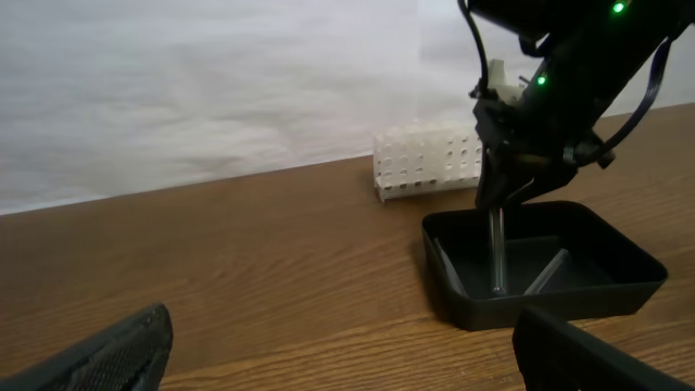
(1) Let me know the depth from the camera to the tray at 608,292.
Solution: 289 mm
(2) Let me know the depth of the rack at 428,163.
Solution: 492 mm
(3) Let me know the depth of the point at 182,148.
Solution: 580 mm
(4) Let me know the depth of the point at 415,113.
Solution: 648 mm
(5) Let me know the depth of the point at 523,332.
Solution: 91 mm
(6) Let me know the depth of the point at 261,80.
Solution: 559 mm
